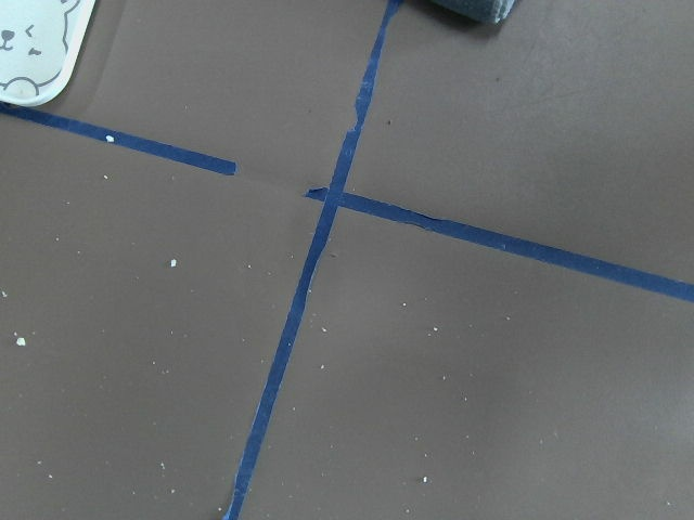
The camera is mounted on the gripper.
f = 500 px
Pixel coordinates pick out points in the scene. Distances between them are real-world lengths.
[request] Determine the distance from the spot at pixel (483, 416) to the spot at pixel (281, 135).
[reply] 0.224m.
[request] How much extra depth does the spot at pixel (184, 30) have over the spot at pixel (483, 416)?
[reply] 0.063m.
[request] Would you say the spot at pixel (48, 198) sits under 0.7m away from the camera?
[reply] Yes.
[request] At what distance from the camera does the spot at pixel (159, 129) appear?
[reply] 0.360m.
